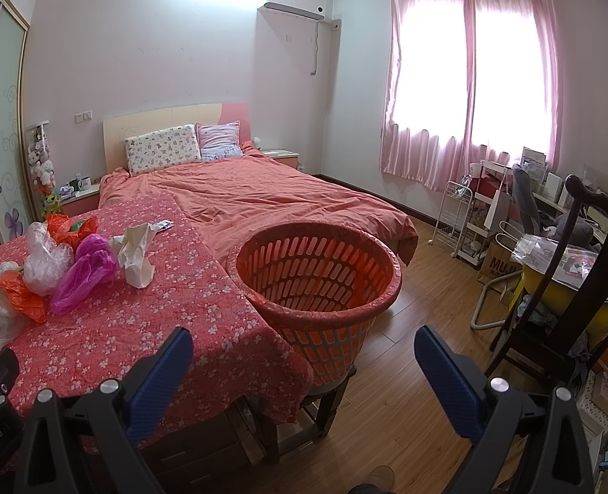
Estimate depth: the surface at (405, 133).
2.40 meters
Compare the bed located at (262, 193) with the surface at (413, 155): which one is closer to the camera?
The bed located at (262, 193)
